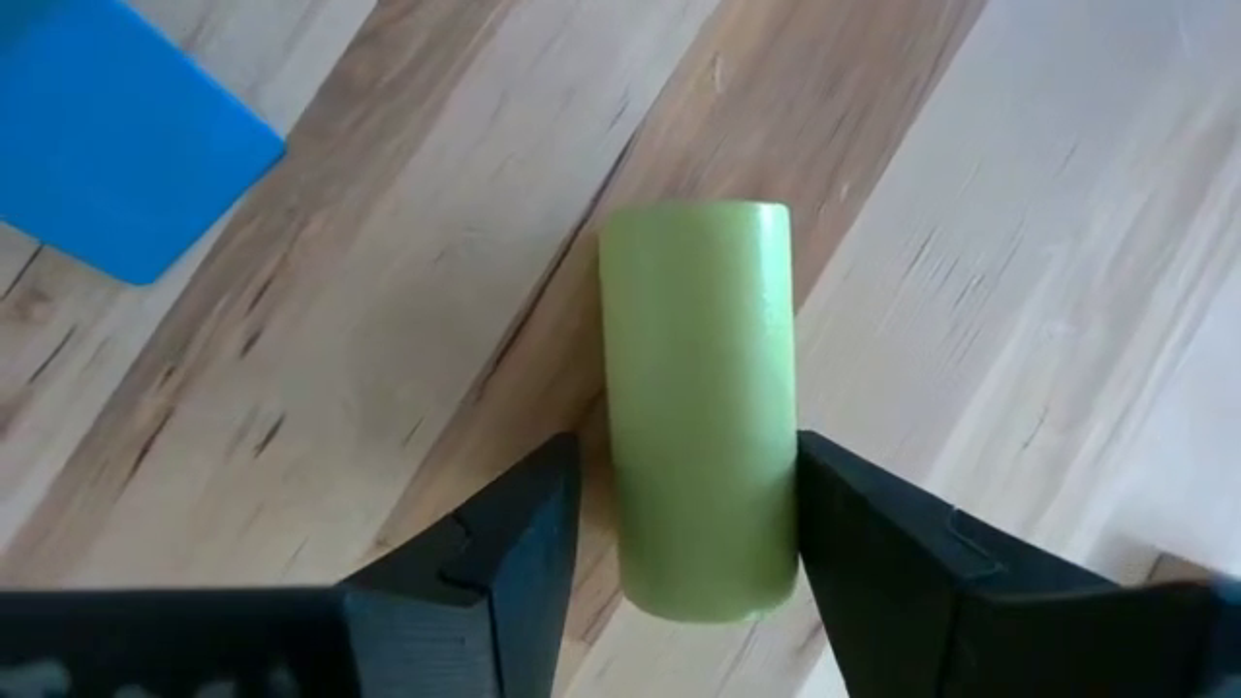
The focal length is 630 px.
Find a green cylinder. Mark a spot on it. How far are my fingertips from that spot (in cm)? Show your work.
Where the fingertips would meet: pixel (692, 457), depth ≈ 10.9 cm
Green cylinder: pixel (695, 258), depth ≈ 8.7 cm
Forward = object depth − fingertip depth = 8.7 − 10.9 = -2.2 cm
Right of the fingertips ≈ -0.2 cm
Down from the fingertips ≈ -3.1 cm
Distance = √(forward² + right² + down²) = √((-2.2)² + (-0.2)² + (-3.1)²) = 3.8 cm
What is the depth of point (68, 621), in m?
0.036
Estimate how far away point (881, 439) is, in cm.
12.4
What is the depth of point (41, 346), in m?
0.090
